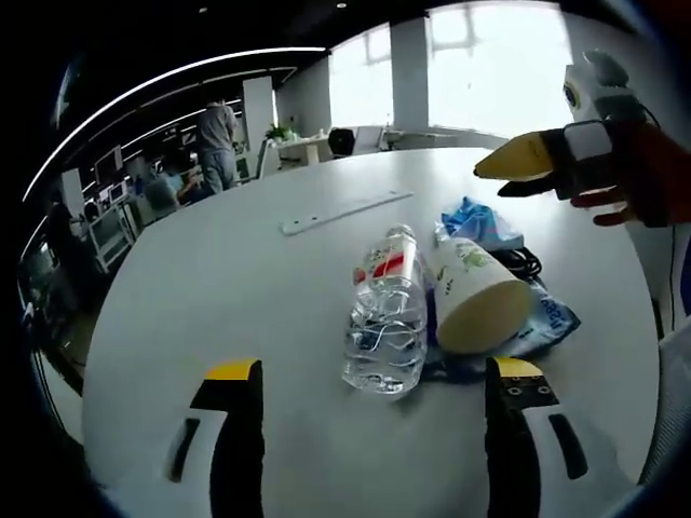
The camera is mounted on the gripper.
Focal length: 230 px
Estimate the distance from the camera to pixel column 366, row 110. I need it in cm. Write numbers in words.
Three hundred fifteen centimetres.
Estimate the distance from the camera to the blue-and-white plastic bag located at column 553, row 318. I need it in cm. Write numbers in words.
Sixteen centimetres.
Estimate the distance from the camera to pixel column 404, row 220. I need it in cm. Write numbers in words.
Thirty-eight centimetres.
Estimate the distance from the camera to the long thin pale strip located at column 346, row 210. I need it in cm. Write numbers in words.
Forty-two centimetres.
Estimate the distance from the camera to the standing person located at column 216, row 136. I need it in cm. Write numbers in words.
One hundred sixty-nine centimetres.
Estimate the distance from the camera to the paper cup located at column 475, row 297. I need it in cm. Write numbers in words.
Twelve centimetres.
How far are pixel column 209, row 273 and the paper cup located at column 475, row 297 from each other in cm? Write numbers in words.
Thirty-four centimetres.
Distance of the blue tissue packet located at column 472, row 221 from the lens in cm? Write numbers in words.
Twenty-four centimetres.
